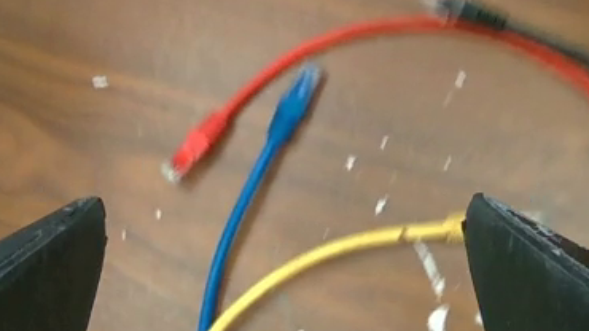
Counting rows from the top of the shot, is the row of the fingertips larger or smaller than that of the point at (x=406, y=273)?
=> smaller
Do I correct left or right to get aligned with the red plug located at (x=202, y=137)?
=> left
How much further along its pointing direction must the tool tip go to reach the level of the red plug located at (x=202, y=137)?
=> 0.124 m
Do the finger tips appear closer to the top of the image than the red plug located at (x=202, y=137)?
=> no
